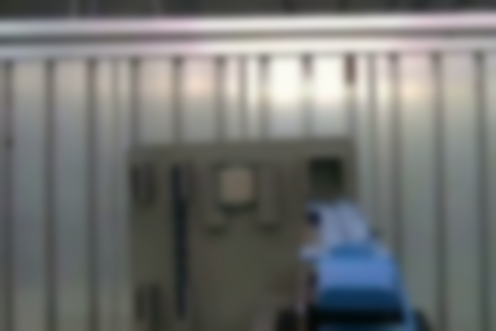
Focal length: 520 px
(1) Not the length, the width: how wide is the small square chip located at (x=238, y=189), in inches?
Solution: Around 1.3 inches
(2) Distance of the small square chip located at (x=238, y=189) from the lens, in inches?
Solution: Around 18.2 inches
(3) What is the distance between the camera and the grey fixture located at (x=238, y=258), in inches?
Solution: Around 18.5 inches
